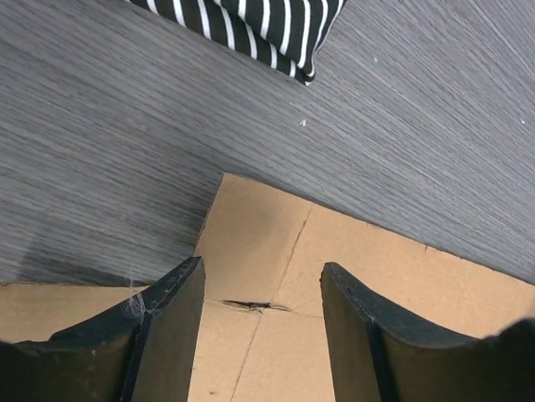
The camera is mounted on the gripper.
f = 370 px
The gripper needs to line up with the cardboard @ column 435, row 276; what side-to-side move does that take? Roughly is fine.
Estimate: 115 millimeters to the right.
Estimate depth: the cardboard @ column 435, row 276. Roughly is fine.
Its depth is about 243 millimeters.
